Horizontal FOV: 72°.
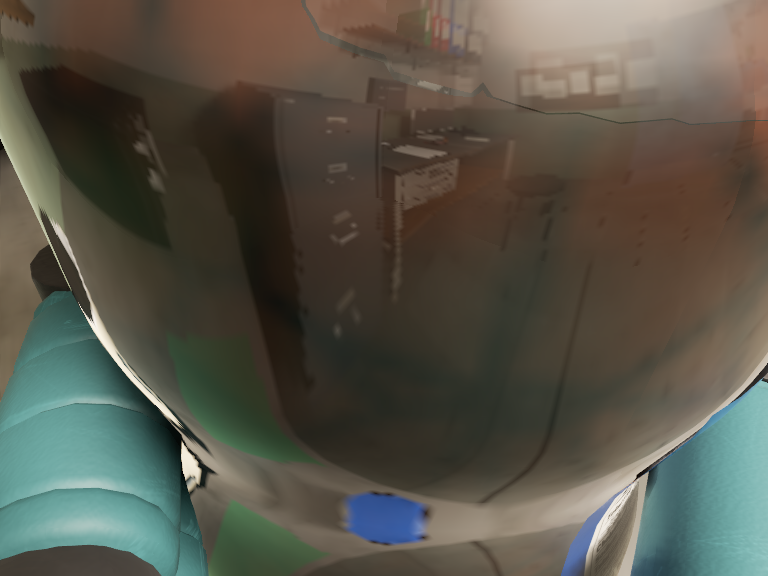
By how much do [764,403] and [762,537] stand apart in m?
0.020

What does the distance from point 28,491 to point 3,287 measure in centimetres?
17.7

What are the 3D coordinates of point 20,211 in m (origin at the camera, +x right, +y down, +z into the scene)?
(-0.155, -0.033, 0.225)

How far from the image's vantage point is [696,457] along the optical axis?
0.064m

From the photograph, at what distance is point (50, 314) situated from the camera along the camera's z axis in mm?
65

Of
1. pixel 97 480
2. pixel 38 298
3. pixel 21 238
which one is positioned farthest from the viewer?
pixel 21 238

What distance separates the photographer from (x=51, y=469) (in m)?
0.046

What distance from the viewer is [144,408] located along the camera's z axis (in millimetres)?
57

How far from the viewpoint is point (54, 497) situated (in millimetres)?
44

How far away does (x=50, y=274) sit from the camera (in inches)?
2.81

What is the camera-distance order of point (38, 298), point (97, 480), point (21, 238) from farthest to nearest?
point (21, 238)
point (38, 298)
point (97, 480)

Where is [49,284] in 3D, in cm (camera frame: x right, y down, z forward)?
(-4.4, 0.0, 7.0)

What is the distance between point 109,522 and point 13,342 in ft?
0.503

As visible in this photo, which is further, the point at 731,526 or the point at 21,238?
the point at 21,238

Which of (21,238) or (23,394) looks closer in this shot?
(23,394)

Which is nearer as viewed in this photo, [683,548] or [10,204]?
[683,548]

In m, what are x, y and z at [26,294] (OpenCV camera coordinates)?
(-0.124, 0.002, 0.184)

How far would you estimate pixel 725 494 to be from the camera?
2.27 inches

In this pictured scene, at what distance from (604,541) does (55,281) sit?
0.258 ft

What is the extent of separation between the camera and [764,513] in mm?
55

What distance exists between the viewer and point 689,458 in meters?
0.064

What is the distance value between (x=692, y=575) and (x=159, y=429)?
5.6cm
